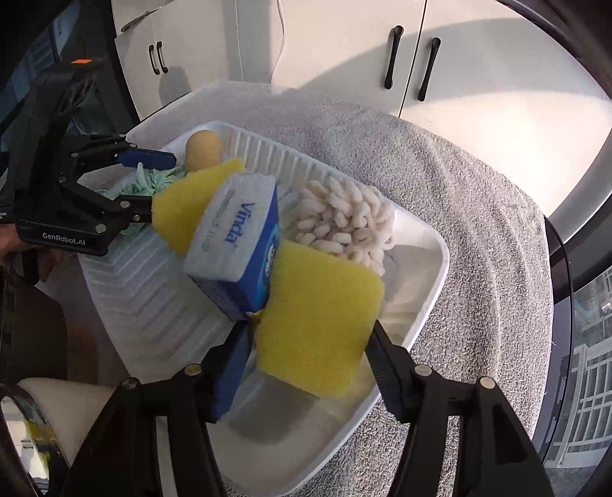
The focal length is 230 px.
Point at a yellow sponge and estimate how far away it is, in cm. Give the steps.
Position in the image: (313, 332)
Opposite edges: (266, 305), (367, 340)
Span in pixels = √((367 - 266)² + (340 - 305)²) = 107 px
Actual span ≈ 5.0 cm
Depth = focal length × actual span / span in pixels = 230 × 5.0 / 107 = 10.7 cm
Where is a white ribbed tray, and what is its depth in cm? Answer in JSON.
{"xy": [277, 435], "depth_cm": 10.8}
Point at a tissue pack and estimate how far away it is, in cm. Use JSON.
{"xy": [234, 242], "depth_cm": 8.1}
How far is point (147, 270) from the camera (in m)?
0.157
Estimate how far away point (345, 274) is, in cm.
10.9
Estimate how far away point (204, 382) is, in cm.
7.0
